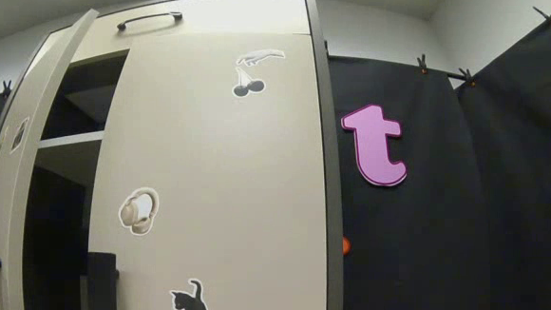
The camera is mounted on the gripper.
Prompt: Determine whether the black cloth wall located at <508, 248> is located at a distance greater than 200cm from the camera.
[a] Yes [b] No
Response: [b] No

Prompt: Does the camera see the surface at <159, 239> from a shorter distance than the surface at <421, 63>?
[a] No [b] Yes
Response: [b] Yes

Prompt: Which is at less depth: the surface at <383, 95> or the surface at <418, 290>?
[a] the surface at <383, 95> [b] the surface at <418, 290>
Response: [b] the surface at <418, 290>

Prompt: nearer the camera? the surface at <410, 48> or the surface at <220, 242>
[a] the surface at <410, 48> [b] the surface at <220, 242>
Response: [b] the surface at <220, 242>

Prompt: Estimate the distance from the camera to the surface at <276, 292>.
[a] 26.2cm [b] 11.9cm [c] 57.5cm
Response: [a] 26.2cm

